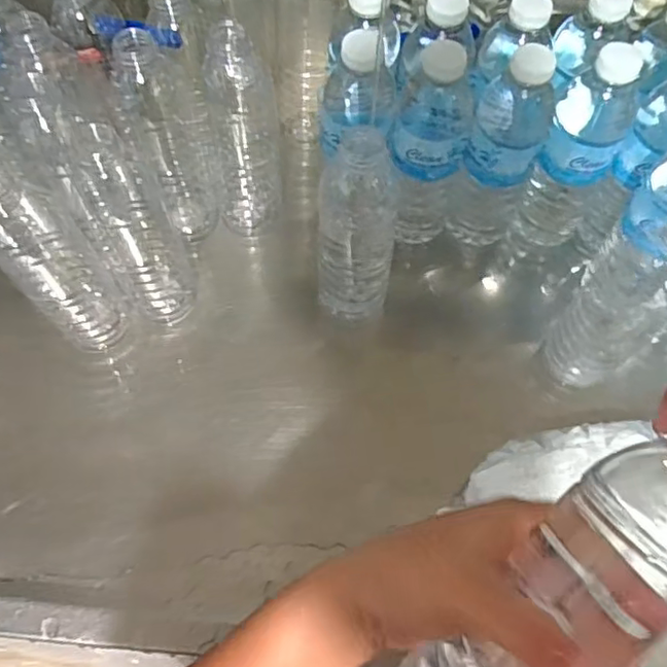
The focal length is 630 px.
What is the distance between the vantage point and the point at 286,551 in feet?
1.626

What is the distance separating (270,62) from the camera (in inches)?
23.64

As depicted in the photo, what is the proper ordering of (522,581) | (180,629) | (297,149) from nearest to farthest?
(522,581) < (180,629) < (297,149)

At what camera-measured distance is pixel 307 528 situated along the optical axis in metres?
0.510

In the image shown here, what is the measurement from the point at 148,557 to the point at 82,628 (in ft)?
0.211

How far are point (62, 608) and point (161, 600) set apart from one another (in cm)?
7.5

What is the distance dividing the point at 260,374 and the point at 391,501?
0.166 metres

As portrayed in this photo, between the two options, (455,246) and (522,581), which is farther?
(455,246)

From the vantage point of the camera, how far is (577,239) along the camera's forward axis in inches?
24.40

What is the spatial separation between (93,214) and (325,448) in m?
0.280

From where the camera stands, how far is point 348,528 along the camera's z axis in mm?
508

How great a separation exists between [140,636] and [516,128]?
1.559ft

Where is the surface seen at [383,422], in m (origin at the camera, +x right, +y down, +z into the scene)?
(0.045, 0.080, 0.563)

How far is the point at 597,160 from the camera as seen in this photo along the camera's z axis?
1.636 ft

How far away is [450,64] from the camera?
0.448m

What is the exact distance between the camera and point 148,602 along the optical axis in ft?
1.499

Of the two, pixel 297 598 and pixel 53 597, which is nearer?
pixel 297 598

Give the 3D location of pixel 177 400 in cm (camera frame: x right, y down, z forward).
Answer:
(-14.0, 6.0, 56.1)

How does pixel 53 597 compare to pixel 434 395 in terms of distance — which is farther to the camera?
pixel 434 395

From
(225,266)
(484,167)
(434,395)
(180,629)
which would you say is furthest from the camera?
(225,266)

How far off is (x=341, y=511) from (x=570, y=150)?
347 millimetres

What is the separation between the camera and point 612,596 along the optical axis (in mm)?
264

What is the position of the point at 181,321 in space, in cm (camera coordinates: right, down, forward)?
(-14.4, -1.1, 59.2)
